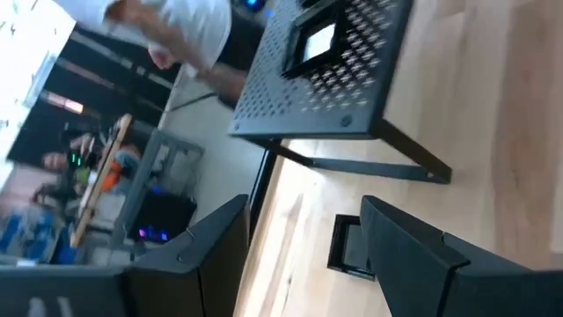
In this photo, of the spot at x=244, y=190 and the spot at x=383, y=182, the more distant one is the spot at x=244, y=190.
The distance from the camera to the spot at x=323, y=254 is 35 centimeters.
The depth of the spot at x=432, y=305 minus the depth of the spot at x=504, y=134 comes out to -19 centimeters.
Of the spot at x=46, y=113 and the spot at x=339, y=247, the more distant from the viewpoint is the spot at x=46, y=113.
